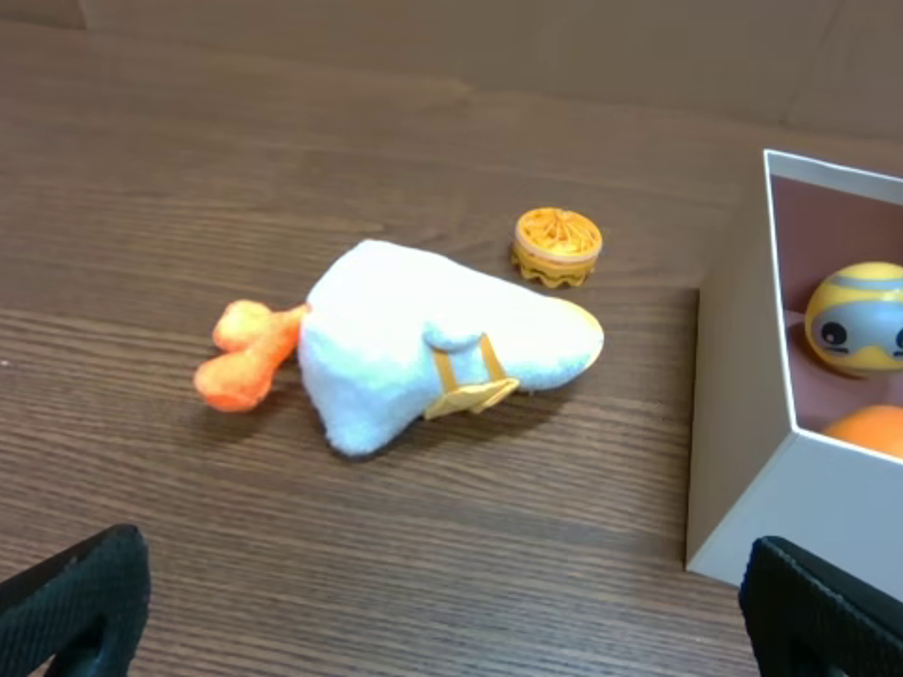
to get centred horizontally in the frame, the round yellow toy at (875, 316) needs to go left.
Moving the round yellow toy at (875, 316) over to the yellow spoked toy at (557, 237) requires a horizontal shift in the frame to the left.
